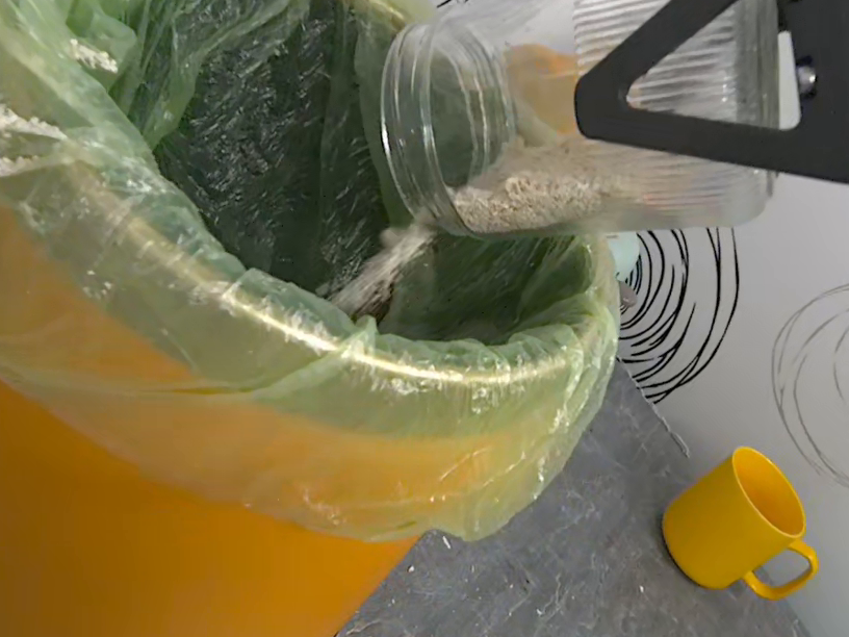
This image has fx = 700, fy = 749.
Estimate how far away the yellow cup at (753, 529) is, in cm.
59.0
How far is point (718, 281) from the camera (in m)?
0.757
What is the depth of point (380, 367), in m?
0.177
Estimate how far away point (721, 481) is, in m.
0.582
